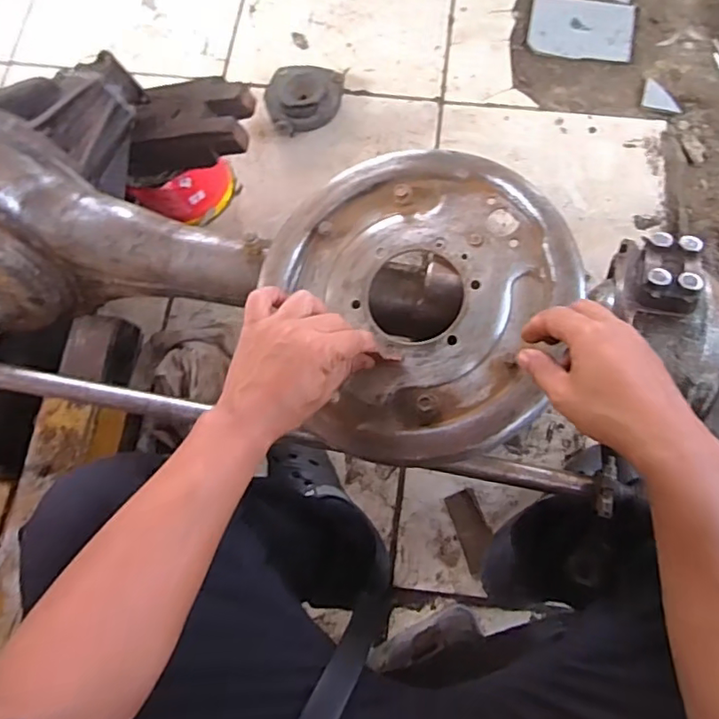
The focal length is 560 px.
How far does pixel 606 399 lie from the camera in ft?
1.127

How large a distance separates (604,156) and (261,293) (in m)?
0.727

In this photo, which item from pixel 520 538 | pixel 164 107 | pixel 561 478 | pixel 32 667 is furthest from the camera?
pixel 164 107

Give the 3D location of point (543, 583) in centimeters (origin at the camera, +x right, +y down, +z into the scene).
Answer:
(21.1, 24.9, 63.3)

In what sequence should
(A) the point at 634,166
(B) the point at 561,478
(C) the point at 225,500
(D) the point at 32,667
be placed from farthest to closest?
1. (A) the point at 634,166
2. (B) the point at 561,478
3. (C) the point at 225,500
4. (D) the point at 32,667

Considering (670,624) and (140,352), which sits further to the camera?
(140,352)

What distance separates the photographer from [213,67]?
1.027 meters

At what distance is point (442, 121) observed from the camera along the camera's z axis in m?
0.954

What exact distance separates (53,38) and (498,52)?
0.819 metres

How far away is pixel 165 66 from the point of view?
1026mm

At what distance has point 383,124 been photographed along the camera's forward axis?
955 mm

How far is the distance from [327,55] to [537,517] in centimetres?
86.7

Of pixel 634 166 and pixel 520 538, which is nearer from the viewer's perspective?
pixel 520 538

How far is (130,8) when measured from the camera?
1066 mm

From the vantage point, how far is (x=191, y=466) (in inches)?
15.81

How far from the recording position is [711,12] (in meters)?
0.930

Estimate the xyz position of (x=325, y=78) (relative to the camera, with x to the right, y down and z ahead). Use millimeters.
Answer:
(-54, -487, 949)

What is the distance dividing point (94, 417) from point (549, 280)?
56.7 cm

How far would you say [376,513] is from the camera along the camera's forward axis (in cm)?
82.6

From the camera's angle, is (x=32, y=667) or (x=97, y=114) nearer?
(x=32, y=667)

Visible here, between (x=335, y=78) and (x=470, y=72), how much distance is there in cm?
24.6

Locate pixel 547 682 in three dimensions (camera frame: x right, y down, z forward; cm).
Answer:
(13.8, 23.0, 41.1)

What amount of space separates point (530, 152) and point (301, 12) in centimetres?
51.4
